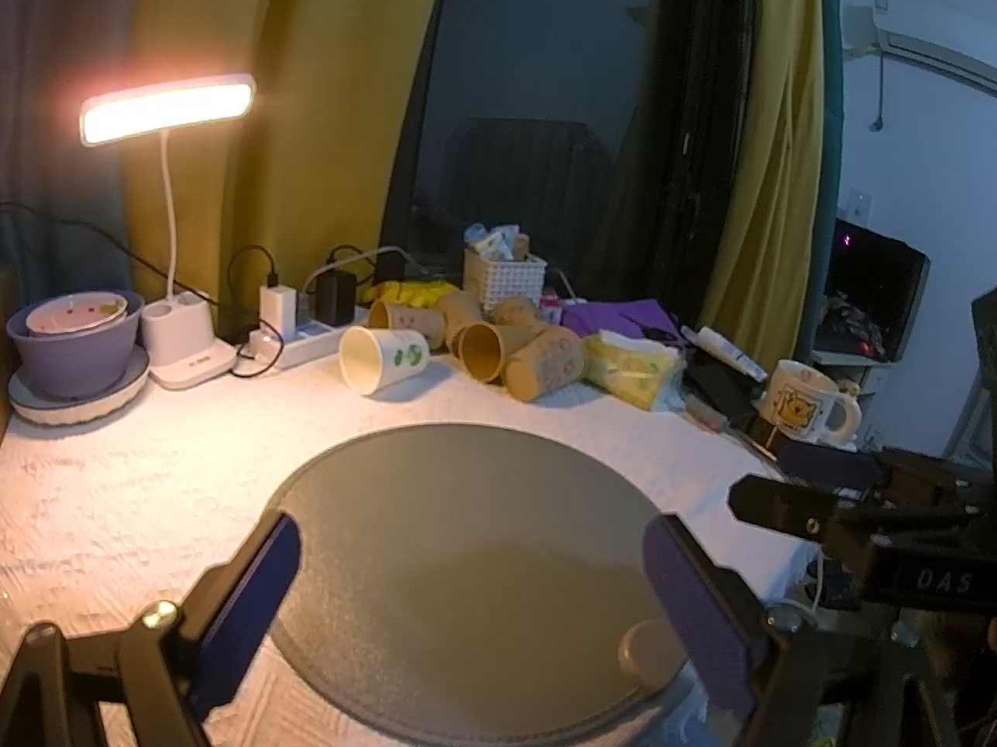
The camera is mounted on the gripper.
The overall length of the white cup near (378, 358) works out to 101 mm.
The power strip appears at a camera distance of 551 mm.
The estimated depth of the white basket from the camera is 658 mm.
In camera coordinates, the white cup near (378, 358) has a depth of 472 mm.
The white cup near (378, 358) measures 60 mm across.
